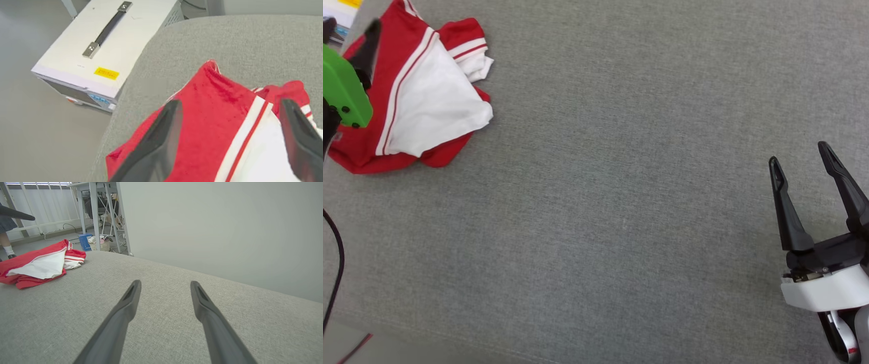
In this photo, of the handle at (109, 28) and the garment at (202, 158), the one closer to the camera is the garment.
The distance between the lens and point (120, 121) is 31.6 cm.
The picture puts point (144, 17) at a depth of 66.5 cm.
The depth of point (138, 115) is 30.5 cm.
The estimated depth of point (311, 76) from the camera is 24.2 cm.
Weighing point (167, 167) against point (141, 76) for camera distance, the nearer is point (167, 167).
